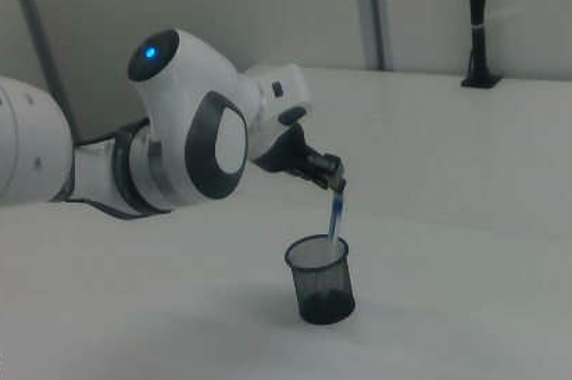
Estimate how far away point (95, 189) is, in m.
0.890
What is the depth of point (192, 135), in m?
0.861
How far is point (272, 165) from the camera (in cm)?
103.2
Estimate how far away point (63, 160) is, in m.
0.701
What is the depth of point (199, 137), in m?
0.862
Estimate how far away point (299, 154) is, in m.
1.040
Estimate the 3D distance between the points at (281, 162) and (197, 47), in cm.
19.4
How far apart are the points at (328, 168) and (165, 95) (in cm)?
25.4
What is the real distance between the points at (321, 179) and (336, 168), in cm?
4.5
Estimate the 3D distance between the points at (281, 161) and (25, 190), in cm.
39.2
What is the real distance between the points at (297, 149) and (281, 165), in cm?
2.9
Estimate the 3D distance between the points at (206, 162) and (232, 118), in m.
0.064
